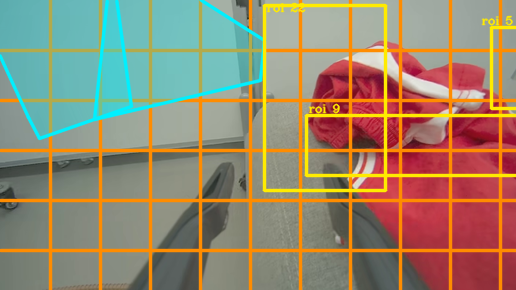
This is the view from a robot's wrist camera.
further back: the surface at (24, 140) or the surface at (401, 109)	The surface at (24, 140)
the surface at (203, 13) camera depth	57.3 centimeters
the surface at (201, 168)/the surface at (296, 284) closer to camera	The surface at (296, 284)
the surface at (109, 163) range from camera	83.4 centimeters
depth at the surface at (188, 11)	56.6 centimeters
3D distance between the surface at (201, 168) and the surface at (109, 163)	34.8 centimeters
